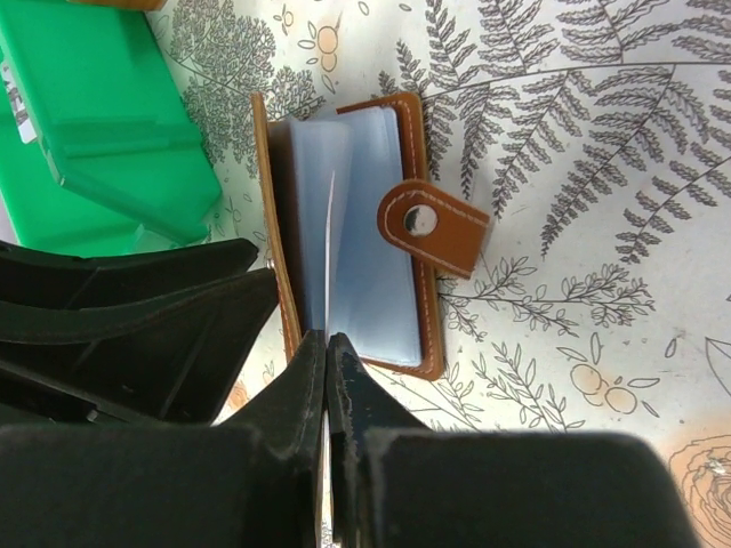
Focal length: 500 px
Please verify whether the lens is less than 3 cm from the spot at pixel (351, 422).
nope

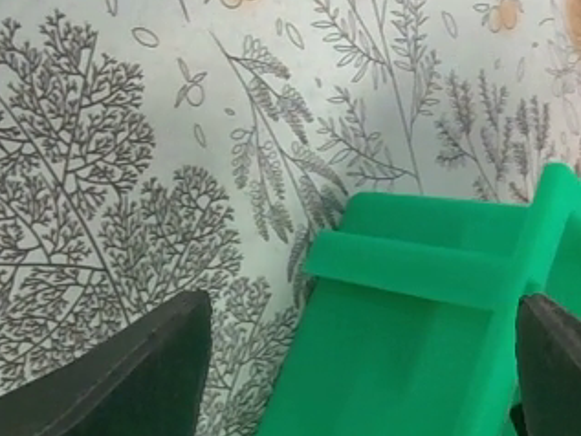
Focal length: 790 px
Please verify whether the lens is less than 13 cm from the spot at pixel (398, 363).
nope

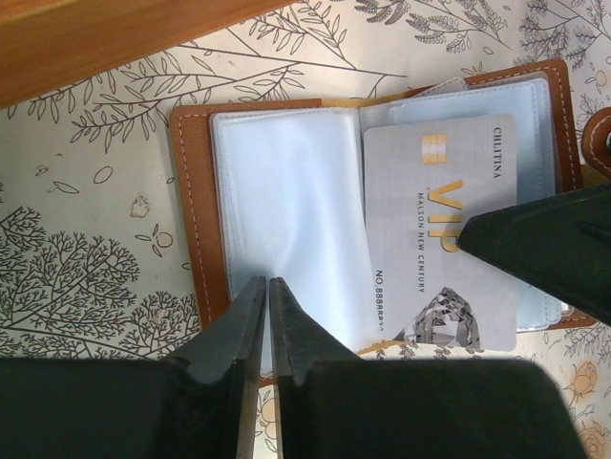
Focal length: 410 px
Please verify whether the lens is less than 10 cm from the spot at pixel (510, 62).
nope

